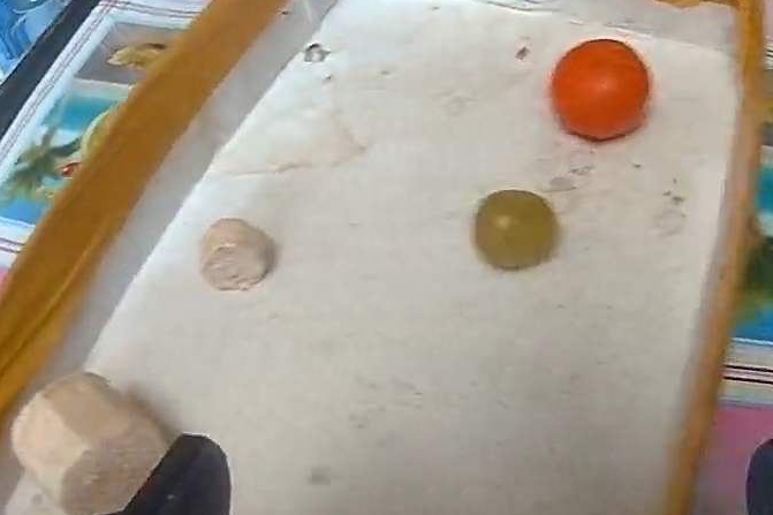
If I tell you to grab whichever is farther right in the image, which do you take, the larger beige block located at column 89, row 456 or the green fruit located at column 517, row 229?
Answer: The green fruit
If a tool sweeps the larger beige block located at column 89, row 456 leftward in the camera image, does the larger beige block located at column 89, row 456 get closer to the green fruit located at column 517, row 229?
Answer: No
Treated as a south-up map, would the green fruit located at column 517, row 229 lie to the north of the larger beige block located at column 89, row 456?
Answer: No
